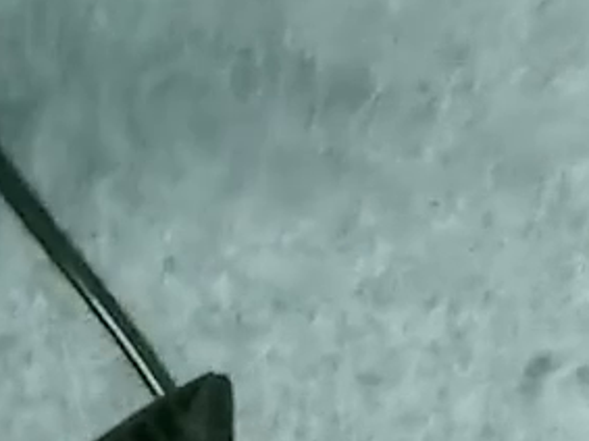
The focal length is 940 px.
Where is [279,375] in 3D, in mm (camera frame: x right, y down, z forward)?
(-3, 33, 197)

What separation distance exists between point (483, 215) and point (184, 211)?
0.060m

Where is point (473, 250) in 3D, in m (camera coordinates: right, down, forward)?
(0.037, 0.006, 0.191)

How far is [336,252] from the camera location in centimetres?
19.0

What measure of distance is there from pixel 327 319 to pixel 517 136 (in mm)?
53

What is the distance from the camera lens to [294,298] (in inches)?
7.56

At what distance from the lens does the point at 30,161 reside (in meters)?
0.183

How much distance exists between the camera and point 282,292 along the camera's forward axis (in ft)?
0.628

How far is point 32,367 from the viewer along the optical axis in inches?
7.62

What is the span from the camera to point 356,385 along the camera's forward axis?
0.650 feet

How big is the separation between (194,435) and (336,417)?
0.301ft

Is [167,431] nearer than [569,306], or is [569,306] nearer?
[167,431]

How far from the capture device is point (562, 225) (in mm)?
191

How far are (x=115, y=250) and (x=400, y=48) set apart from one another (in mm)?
69

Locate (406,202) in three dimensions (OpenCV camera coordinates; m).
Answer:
(0.023, -0.004, 0.188)

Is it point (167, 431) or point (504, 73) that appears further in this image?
point (504, 73)

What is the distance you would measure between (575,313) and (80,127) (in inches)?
4.25

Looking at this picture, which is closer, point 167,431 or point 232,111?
point 167,431

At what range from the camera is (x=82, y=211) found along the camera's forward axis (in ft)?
0.608

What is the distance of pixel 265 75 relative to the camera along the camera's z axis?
181 millimetres

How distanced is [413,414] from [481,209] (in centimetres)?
4.7
